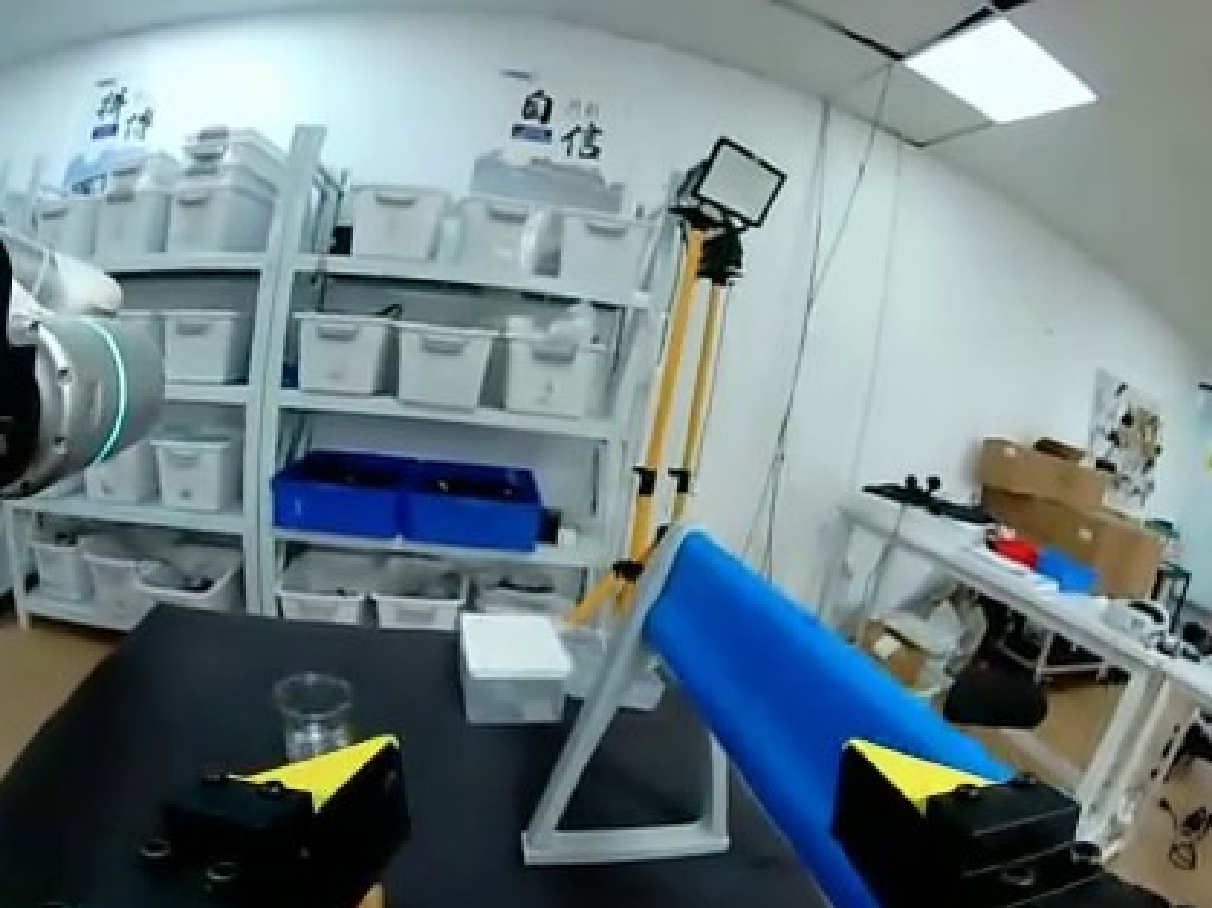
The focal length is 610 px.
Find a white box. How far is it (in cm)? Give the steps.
Location: (513, 654)
Edge pixels: (464, 669), (568, 669)
Span in the image = 568 - 464 = 104 px
Real span: about 10.3 cm
Depth = focal length * real span / span in the image = 610 * 10.3 / 104 = 60.4 cm
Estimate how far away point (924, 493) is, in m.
2.135
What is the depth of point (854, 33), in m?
1.596
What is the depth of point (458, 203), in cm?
171.1
